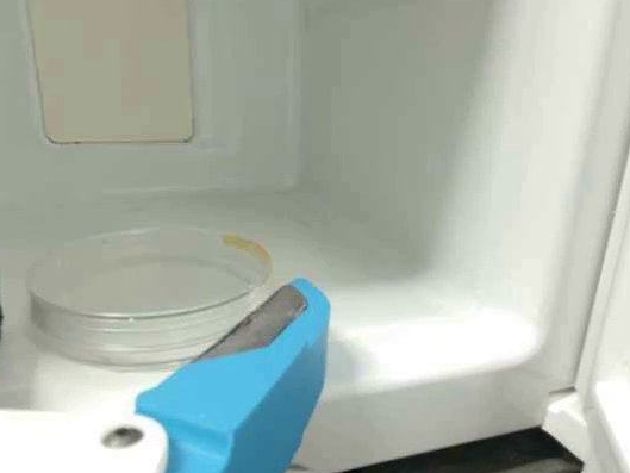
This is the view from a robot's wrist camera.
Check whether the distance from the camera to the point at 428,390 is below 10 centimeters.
nope

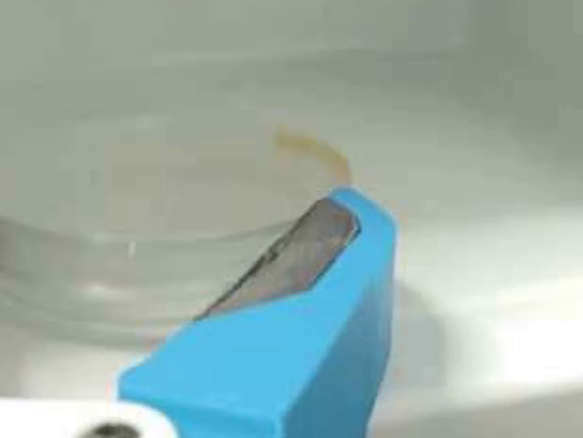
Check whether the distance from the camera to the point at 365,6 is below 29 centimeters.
nope

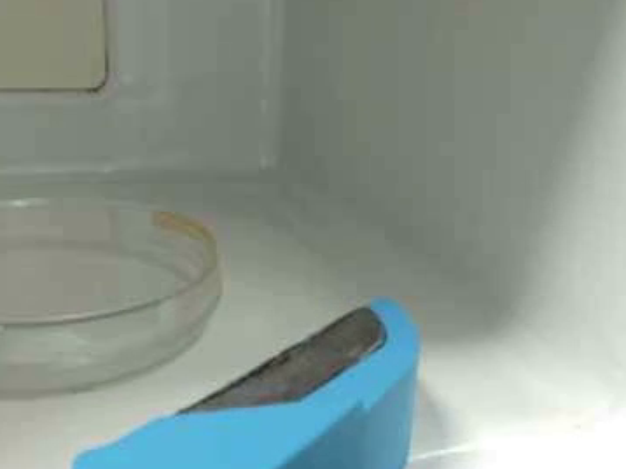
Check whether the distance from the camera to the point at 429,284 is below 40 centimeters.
yep

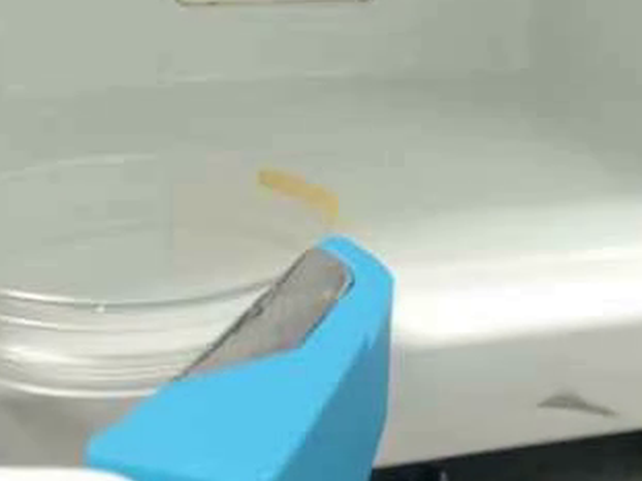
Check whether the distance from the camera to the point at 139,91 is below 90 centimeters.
yep

